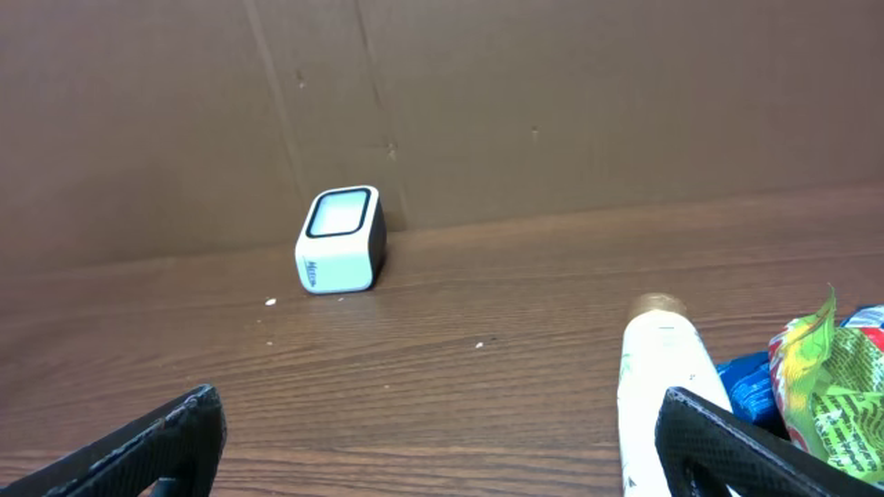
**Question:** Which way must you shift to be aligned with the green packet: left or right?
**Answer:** right

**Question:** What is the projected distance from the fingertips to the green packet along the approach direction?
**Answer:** 11 cm

